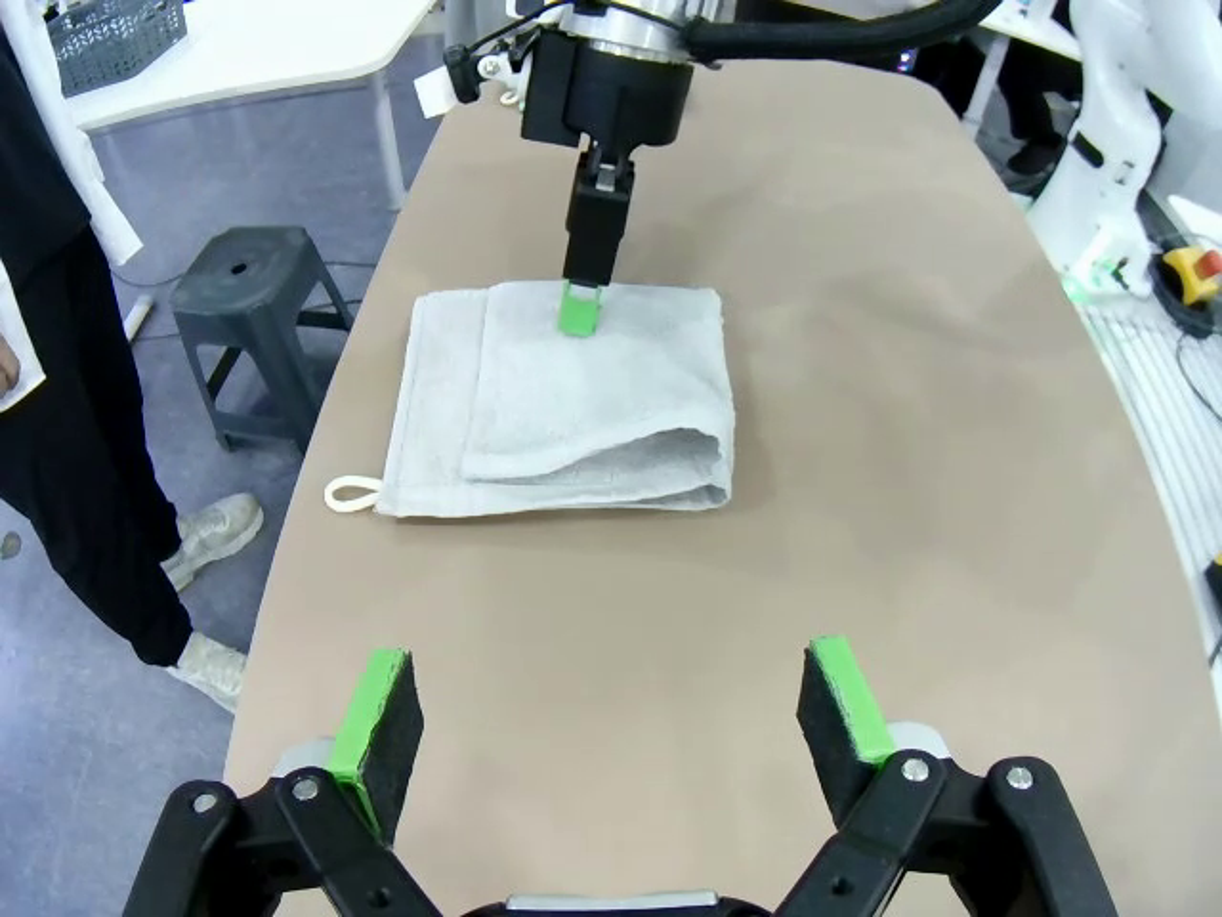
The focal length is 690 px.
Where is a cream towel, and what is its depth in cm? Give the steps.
Position in the image: (575, 413)
Endpoints: (400, 402), (730, 392)
Apparent span = √((730 − 400)² + (402 − 392)²) = 330 px
Real span ≈ 20.5 cm
Depth = focal length × real span ÷ apparent span = 690 × 20.5 ÷ 330 = 42.9 cm
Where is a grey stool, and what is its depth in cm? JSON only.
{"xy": [258, 287], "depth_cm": 114.8}
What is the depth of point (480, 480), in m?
0.391
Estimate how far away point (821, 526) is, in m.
0.382
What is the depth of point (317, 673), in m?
0.323
